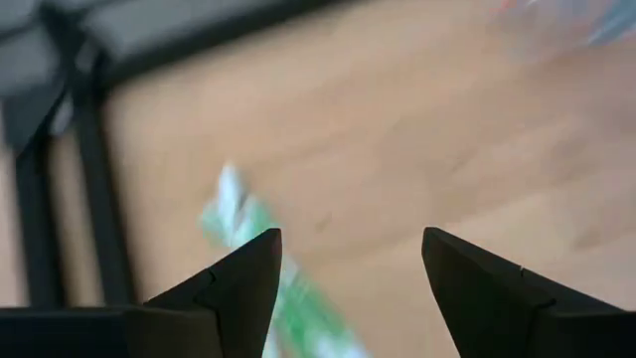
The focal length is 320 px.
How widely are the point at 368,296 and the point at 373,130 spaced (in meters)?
0.123

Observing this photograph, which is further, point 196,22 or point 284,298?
point 196,22

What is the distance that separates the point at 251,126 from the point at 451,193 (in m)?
0.162

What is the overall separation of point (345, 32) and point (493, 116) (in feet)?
0.453

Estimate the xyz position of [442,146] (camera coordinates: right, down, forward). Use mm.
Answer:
(93, -27, 244)

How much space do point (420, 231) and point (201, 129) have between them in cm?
18.8

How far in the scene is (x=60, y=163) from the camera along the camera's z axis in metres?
0.246

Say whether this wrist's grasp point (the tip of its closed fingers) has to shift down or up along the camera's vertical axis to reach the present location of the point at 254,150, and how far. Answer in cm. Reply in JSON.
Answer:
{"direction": "up", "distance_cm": 4.4}

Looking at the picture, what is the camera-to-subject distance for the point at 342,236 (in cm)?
23.5

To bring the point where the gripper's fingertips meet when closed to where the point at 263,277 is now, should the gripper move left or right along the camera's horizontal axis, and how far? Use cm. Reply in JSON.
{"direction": "left", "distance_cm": 2.5}

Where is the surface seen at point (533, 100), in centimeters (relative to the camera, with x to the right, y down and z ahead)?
(16.5, -6.3, 24.7)

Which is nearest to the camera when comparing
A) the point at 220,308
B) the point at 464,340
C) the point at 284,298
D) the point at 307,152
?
the point at 220,308

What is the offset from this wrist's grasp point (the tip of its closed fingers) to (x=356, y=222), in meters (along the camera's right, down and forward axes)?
(0.016, 0.010, 0.127)

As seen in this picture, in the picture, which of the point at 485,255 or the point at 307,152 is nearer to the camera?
the point at 485,255

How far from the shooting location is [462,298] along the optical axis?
0.268 feet

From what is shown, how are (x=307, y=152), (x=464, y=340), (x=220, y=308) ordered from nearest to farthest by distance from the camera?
(x=220, y=308)
(x=464, y=340)
(x=307, y=152)

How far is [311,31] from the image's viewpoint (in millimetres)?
273

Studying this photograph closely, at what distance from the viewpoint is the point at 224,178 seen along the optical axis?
0.250m

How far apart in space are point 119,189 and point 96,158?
0.029 metres

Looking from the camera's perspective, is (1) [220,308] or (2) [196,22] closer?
(1) [220,308]

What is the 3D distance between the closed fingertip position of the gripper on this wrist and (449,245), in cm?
3.3

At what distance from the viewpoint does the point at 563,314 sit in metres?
0.053

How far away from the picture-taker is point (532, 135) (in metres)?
0.241

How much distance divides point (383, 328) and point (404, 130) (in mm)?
145

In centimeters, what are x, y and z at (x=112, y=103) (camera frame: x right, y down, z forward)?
(-17.6, -6.6, 27.0)

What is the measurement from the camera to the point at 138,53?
262 millimetres

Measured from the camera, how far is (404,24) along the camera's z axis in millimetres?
269
